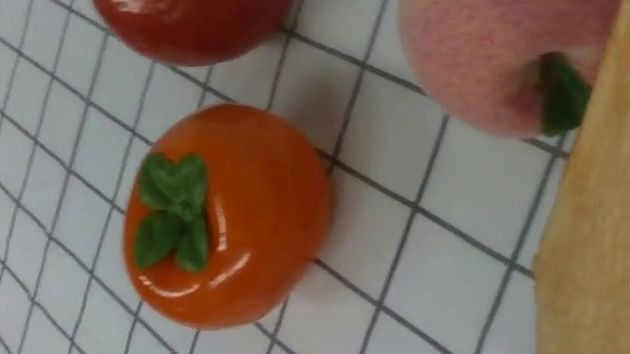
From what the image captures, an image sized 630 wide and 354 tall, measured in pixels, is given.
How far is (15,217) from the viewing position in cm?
58.2

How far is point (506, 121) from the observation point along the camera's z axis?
237 mm

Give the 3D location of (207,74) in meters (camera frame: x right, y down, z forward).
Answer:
(-0.052, -0.050, 0.434)

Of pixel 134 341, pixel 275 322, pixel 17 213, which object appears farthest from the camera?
pixel 17 213

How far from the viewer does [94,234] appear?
0.51 metres

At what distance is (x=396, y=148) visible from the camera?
335 mm

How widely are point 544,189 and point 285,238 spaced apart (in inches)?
3.82

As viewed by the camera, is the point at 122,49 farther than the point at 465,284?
Yes

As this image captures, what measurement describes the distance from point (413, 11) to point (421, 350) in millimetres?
133

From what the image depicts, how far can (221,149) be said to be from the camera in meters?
0.33

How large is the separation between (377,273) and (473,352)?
0.05 meters

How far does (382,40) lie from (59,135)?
272mm

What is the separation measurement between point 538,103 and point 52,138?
0.39 m

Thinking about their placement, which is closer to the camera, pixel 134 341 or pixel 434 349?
pixel 434 349

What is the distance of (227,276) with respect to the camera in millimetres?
322

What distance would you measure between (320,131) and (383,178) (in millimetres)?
44

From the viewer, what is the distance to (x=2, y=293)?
586 mm

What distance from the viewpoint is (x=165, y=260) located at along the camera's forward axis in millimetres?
342

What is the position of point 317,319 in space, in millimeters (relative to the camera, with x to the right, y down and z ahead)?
(1, 59, 361)

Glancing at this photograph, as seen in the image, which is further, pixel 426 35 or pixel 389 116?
pixel 389 116

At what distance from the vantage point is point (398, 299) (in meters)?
0.33

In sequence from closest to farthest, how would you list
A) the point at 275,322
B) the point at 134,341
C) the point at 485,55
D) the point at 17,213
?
the point at 485,55 → the point at 275,322 → the point at 134,341 → the point at 17,213

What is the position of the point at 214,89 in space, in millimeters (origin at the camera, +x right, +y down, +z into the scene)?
(-48, -42, 429)
